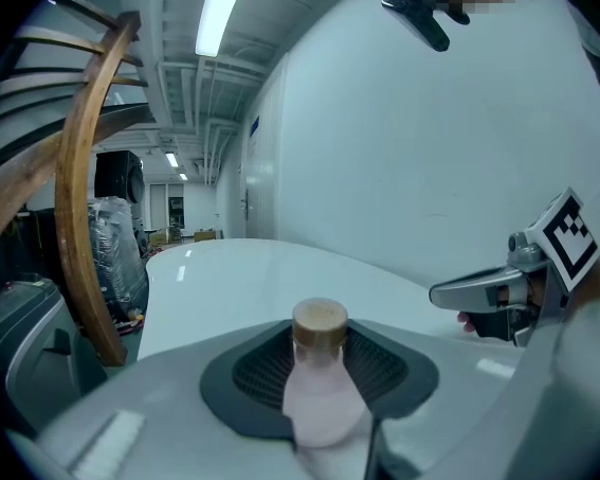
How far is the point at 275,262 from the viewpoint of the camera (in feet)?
1.592

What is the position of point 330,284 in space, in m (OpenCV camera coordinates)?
(0.067, 0.099, 0.341)

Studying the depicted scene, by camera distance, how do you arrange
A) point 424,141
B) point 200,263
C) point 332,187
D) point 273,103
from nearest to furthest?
point 424,141, point 200,263, point 332,187, point 273,103

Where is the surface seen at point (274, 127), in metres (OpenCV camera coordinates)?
(-0.184, -0.758, 0.957)

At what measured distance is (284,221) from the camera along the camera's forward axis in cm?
91.2

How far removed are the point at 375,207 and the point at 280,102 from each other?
0.985 metres

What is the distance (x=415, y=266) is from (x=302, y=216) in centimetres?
53.0

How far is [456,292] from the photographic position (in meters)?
0.121

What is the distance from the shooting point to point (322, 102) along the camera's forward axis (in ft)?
1.838

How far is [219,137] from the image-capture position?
2.289 meters

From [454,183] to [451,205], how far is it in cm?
4.7

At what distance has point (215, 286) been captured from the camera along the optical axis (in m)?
0.325

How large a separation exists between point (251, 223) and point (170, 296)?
135.9 cm

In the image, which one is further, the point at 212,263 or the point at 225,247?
the point at 225,247

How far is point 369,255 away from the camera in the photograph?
45.3 centimetres

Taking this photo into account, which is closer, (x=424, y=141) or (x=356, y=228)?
(x=424, y=141)

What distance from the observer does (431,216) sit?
0.969ft
